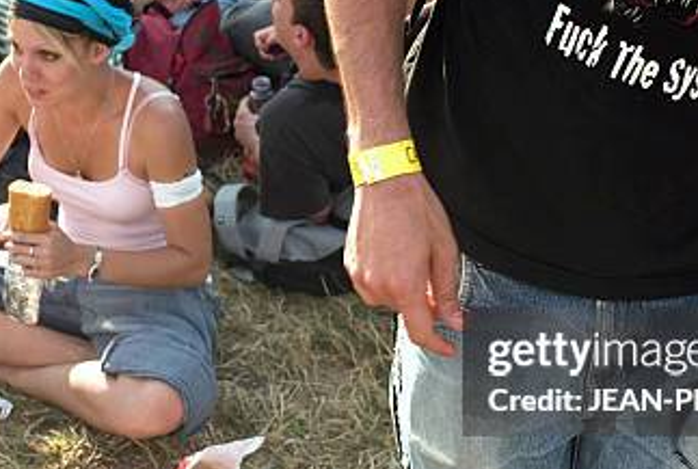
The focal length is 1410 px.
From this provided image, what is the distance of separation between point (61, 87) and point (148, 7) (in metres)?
1.65

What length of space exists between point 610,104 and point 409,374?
46 cm

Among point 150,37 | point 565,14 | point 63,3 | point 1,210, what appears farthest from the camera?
point 150,37

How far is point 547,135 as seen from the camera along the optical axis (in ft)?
5.80

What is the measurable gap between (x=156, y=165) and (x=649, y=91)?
184 centimetres

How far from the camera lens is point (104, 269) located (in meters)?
3.50

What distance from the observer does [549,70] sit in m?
1.73

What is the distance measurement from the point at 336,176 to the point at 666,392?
7.55 ft

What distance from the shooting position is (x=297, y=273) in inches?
160

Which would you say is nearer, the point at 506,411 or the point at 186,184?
the point at 506,411

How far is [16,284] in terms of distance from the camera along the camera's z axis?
3512mm

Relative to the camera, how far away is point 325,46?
159 inches

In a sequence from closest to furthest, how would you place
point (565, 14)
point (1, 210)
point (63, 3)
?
point (565, 14) < point (63, 3) < point (1, 210)

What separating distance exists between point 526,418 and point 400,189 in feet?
1.25

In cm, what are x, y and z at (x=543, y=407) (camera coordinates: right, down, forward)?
(26, 23, 186)

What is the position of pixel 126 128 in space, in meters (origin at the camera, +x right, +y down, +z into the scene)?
(-0.53, -0.25, 3.37)

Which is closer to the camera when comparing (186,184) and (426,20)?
(426,20)

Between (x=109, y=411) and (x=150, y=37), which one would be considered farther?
(x=150, y=37)

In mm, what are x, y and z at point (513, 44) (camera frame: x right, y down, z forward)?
(204, -236, 1745)

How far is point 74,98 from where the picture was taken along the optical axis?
336 centimetres

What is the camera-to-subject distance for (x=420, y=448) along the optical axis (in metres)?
1.91

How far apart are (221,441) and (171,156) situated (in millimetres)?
724

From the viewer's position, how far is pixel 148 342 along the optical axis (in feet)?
11.4
